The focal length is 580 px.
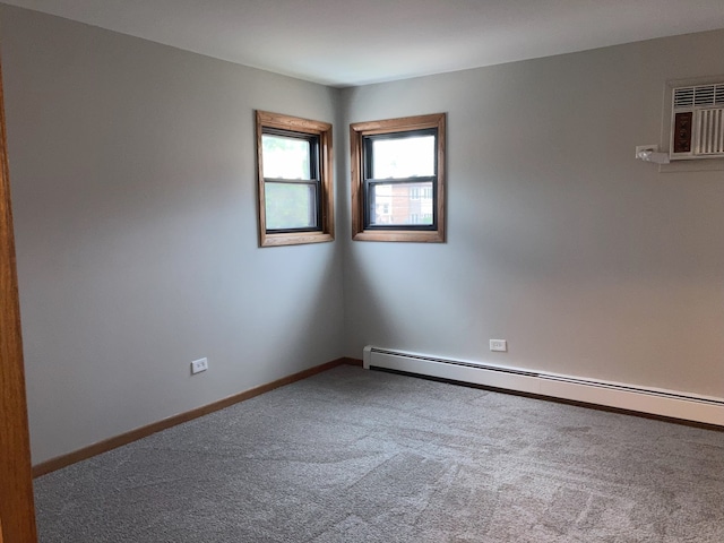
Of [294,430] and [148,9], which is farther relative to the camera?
[294,430]

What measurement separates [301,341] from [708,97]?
11.4ft

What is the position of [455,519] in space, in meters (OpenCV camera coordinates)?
(0.43, 1.15, 2.67)

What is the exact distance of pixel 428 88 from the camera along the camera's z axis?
15.5 feet

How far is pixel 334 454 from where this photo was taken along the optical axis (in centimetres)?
342

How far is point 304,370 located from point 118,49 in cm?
286

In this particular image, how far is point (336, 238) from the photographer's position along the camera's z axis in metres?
5.30

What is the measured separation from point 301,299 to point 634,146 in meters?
2.81

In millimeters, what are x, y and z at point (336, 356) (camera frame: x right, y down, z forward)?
(-239, 801, 5398)

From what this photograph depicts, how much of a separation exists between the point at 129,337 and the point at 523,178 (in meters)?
2.99

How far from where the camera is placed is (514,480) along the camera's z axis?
10.0 ft

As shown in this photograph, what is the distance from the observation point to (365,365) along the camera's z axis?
17.2 feet

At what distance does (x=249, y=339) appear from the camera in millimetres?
4477

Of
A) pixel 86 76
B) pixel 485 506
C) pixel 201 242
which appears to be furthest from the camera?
pixel 201 242

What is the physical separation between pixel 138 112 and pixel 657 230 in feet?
11.3

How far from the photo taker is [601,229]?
403cm

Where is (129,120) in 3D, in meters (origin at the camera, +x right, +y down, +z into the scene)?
(-1.44, -0.93, 3.56)

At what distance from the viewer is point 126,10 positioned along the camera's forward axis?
10.2ft

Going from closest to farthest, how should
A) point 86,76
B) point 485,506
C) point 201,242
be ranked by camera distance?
point 485,506, point 86,76, point 201,242

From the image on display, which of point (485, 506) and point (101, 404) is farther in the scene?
point (101, 404)

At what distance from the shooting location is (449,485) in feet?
9.84

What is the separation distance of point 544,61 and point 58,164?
329 centimetres
